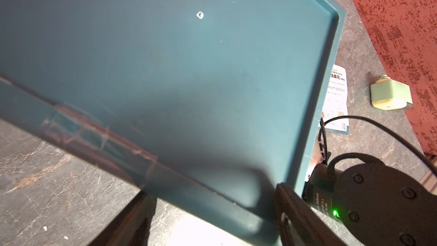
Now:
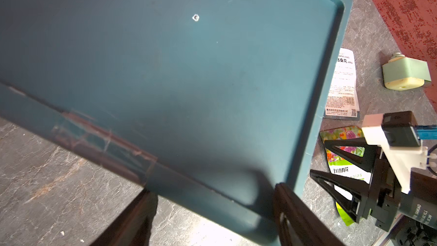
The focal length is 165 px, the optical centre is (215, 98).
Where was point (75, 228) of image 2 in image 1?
[59, 223]
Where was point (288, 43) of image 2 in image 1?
[304, 49]
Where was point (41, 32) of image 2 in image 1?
[77, 6]
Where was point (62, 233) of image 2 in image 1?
[45, 228]
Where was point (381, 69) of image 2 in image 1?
[369, 89]
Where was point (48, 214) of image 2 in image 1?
[31, 207]
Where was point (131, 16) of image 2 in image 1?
[164, 4]
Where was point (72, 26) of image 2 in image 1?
[108, 5]
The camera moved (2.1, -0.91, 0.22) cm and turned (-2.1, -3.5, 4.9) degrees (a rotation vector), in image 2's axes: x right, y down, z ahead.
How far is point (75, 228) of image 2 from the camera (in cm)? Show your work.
Same point in image 1: (59, 223)
Lens distortion: small, but non-square pixels can throw off triangulation
Depth ≈ 24.5 cm
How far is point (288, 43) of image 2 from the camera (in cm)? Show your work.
Same point in image 1: (304, 49)
Lens distortion: small
Corrected for the turn = (304, 49) rotated by (2.1, 3.5, -4.9) degrees = (314, 32)
Disparity in x = 314 - 288 = 26 px
Pixels from centre = 314 - 215 = 99 px
Depth = (focal length · move right - pixels from centre · move ahead) / disparity = (165 · 2.1 - 99 · 0.22) / 26 = (346.5 - 21.78) / 26 = 324.72 / 26 = 12.5 cm
